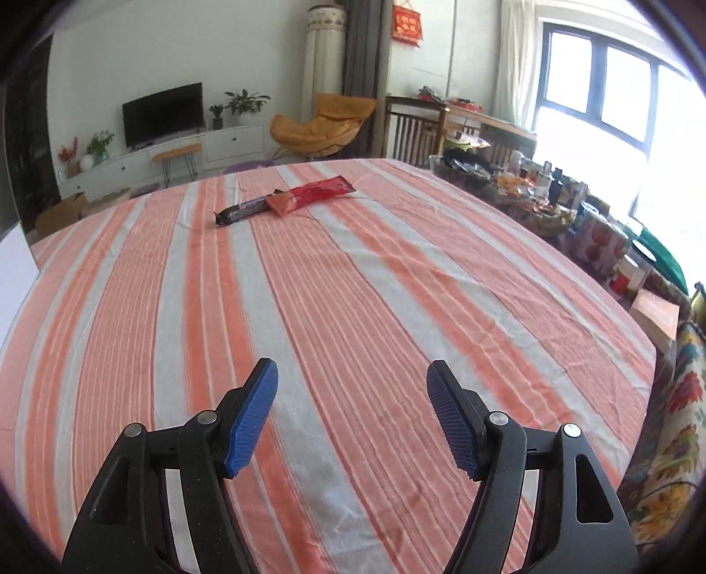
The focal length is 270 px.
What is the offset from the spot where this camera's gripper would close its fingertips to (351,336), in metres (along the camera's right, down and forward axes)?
(0.001, -0.005, 0.065)

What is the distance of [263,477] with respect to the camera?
11.4 cm

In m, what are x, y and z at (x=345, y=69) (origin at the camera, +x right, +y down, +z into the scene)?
(-0.036, -2.179, 1.998)

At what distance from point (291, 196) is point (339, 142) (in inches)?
65.68

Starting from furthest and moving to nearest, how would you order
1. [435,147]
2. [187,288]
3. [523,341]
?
1. [435,147]
2. [187,288]
3. [523,341]

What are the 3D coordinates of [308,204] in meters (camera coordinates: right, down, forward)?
(-0.058, -0.122, 0.364)

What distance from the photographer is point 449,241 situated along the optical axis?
0.314 m

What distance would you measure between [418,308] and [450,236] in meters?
0.153

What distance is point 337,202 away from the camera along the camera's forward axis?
378mm

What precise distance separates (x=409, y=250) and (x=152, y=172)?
9.191 ft

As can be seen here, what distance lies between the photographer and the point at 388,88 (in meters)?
1.871

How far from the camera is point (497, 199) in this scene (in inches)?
22.12

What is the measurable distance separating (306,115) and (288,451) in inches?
114.24

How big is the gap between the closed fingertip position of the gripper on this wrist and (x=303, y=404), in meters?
0.047

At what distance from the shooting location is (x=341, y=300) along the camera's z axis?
0.730ft

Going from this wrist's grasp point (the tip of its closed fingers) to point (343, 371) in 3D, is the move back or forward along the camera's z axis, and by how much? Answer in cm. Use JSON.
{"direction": "forward", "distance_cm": 4.2}

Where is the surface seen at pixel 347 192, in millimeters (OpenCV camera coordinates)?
(-4, -149, 388)

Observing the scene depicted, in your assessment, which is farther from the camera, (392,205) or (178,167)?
(178,167)

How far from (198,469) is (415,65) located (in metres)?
2.815

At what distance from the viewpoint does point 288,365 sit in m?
0.172

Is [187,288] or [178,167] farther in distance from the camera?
[178,167]

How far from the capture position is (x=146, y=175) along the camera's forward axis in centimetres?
191.6

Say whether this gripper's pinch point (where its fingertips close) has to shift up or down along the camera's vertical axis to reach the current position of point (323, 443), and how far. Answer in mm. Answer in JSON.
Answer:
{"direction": "down", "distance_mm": 47}

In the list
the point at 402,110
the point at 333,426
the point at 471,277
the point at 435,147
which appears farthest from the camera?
the point at 402,110

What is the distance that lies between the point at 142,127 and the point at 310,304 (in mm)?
3005

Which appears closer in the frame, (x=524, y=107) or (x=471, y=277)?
(x=471, y=277)

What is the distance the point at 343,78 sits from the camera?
81.74 inches
